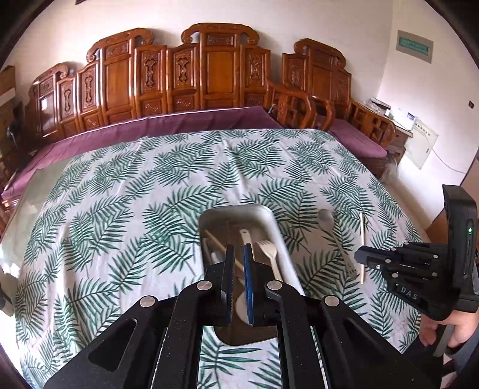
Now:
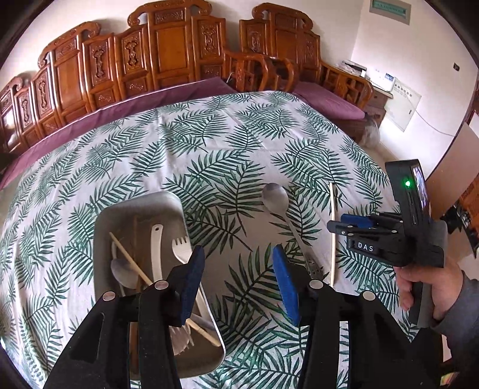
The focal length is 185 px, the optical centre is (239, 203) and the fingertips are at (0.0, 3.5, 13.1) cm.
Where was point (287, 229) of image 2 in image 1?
[333, 242]
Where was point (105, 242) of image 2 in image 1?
[200, 238]
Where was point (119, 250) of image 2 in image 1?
[217, 245]
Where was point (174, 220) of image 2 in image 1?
[256, 227]
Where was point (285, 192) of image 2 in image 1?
[332, 216]
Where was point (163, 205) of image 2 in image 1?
[253, 215]
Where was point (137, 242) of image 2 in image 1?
[230, 240]
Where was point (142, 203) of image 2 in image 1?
[237, 211]
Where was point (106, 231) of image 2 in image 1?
[202, 229]
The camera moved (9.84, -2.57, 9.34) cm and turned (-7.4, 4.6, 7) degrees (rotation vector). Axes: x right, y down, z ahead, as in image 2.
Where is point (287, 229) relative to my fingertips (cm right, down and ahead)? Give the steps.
Same point in image 1: (333, 242)
Lens distortion: too large to triangulate
Estimated depth ≈ 26.0 cm
Right of the camera ≈ 7.0 cm
Down from the camera ≈ 3.7 cm
From the fingertips = (right, down, depth) − fingertips = (7.0, 3.7, 26.0) − (0.0, 3.5, 13.1) = (7.0, 0.2, 12.9) cm
Would the fingertips close on that exact spot? no
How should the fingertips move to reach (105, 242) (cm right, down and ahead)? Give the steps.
Same point in image 1: (200, 238)
Lens distortion: too large to triangulate
Estimated depth ≈ 19.0 cm
Right of the camera ≈ -17.3 cm
Down from the camera ≈ 5.0 cm
From the fingertips = (right, down, depth) − fingertips = (-17.3, 5.0, 19.0) − (0.0, 3.5, 13.1) = (-17.3, 1.5, 5.9) cm
Would the fingertips close on that exact spot? no
